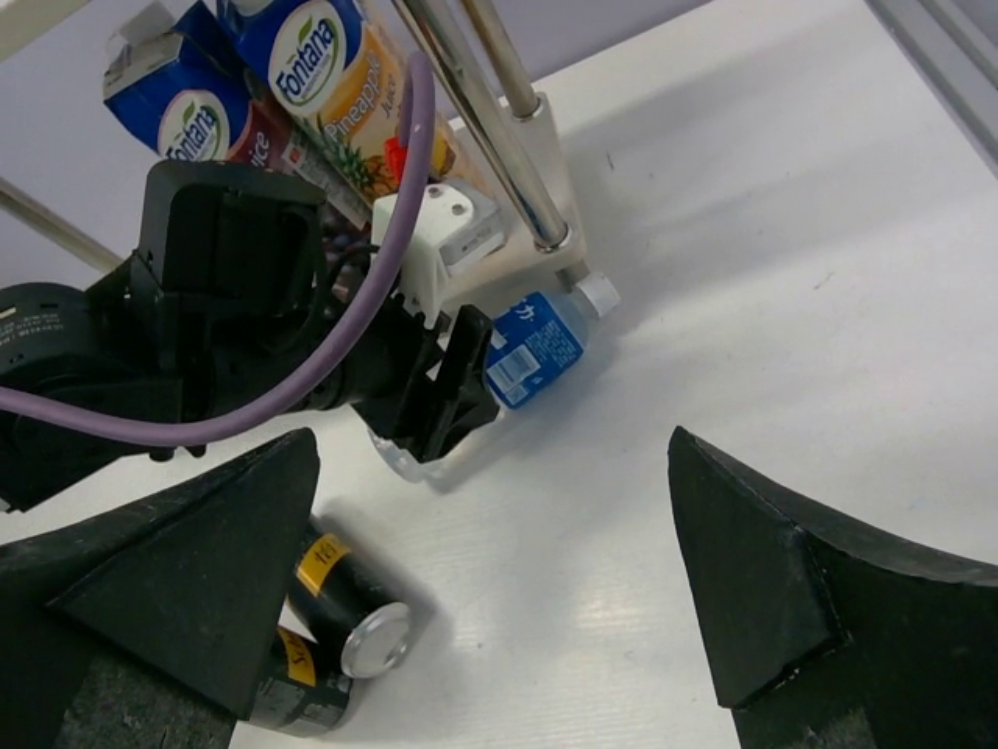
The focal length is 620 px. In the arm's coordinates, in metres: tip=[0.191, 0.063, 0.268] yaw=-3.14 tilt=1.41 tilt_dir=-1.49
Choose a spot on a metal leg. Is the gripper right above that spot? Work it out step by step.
Metal leg: at (462, 89)
Spot straight below the gripper: (694, 608)
Error right in the picture ≈ -0.057 m
Error up in the picture ≈ 0.249 m
Picture right, in the arm's axes = (cos(yaw), sin(yaw)) = (cos(-3.14), sin(-3.14)) = (-1.000, -0.002)
Picture up, in the arm's axes = (-sin(yaw), cos(yaw)) = (0.002, -1.000)
Move = error right × picture right + error up × picture up = -0.057 × (-1.000, -0.002) + 0.249 × (0.002, -1.000) = (0.057, -0.249) m
Goal = tip + move = (0.191, 0.063) + (0.057, -0.249) = (0.248, -0.186) m
Length of the move = √(0.057² + (-0.249)²) = 0.255 m
Lined up (within 0.02 m)? 0.255 ≥ 0.02, so no
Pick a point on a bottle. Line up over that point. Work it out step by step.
Bottle: at (541, 334)
Spot straight below the gripper: (694, 608)
Error right in the picture ≈ -0.071 m
Error up in the picture ≈ 0.177 m
Picture right, in the arm's axes = (cos(yaw), sin(yaw)) = (cos(-3.14), sin(-3.14)) = (-1.000, -0.002)
Picture up, in the arm's axes = (-sin(yaw), cos(yaw)) = (0.002, -1.000)
Move = error right × picture right + error up × picture up = -0.071 × (-1.000, -0.002) + 0.177 × (0.002, -1.000) = (0.071, -0.177) m
Goal = tip + move = (0.191, 0.063) + (0.071, -0.177) = (0.262, -0.114) m
Length of the move = √(0.071² + (-0.177)²) = 0.191 m
Lined up before moving (within 0.02 m)? 0.191 ≥ 0.02, so no
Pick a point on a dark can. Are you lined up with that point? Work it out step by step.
Dark can: at (345, 607)
Spot straight below the gripper: (694, 608)
Error right in the picture ≈ -0.213 m
Error up in the picture ≈ 0.004 m
Picture right, in the arm's axes = (cos(yaw), sin(yaw)) = (cos(-3.14), sin(-3.14)) = (-1.000, -0.002)
Picture up, in the arm's axes = (-sin(yaw), cos(yaw)) = (0.002, -1.000)
Move = error right × picture right + error up × picture up = -0.213 × (-1.000, -0.002) + 0.004 × (0.002, -1.000) = (0.213, -0.004) m
Goal = tip + move = (0.191, 0.063) + (0.213, -0.004) = (0.404, 0.059) m
Length of the move = √(0.213² + (-0.004)²) = 0.213 m
Lined up (within 0.02 m)? 0.213 ≥ 0.02, so no
